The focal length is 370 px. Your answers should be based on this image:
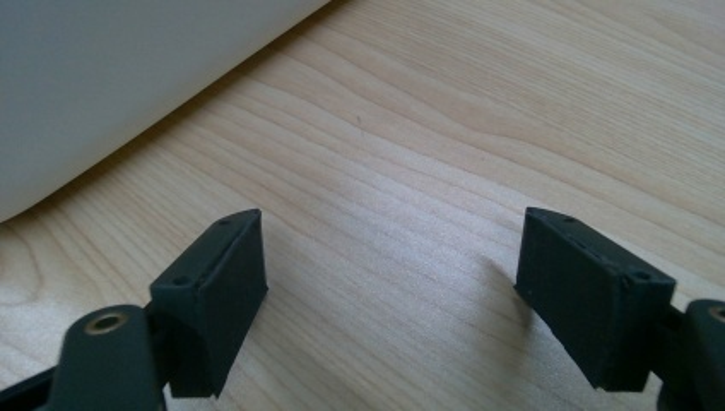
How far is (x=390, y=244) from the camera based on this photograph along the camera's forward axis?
11.4cm

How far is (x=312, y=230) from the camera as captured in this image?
0.115m

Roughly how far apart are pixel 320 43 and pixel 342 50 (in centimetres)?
1.1

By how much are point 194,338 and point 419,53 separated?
5.52 inches

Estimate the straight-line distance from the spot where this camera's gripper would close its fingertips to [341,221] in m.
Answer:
0.016

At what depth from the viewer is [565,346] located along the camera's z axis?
0.248 feet

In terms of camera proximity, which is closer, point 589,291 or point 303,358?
point 589,291

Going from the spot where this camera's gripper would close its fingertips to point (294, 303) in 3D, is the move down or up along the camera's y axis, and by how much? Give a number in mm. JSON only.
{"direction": "down", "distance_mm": 21}

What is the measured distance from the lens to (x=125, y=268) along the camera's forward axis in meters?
0.107

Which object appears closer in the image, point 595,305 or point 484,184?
point 595,305

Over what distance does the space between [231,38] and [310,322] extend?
10.0 centimetres

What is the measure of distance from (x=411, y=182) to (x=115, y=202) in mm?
96

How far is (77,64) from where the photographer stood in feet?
0.319

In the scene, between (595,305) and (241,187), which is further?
(241,187)

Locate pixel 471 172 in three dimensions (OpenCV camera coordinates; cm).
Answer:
(3.8, -1.1, 12.9)

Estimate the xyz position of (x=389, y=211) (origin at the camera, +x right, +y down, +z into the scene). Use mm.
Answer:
(9, 2, 120)

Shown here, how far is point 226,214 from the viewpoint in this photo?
117mm

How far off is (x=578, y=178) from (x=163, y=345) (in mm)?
132

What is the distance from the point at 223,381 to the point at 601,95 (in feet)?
0.548

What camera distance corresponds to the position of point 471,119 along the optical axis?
141mm

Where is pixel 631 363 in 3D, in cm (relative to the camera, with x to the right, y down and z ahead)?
(4.8, 2.8, 6.5)

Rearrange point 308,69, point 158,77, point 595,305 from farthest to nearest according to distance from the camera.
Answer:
point 308,69, point 158,77, point 595,305

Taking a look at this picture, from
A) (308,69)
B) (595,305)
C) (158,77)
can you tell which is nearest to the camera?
(595,305)

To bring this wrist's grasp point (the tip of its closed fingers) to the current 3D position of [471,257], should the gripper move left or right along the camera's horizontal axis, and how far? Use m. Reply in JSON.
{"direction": "right", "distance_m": 0.024}

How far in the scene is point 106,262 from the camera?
10.7cm

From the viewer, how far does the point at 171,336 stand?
0.061 meters

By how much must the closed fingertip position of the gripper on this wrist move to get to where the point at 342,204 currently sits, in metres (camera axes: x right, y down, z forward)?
(-0.015, -0.007, 0.008)
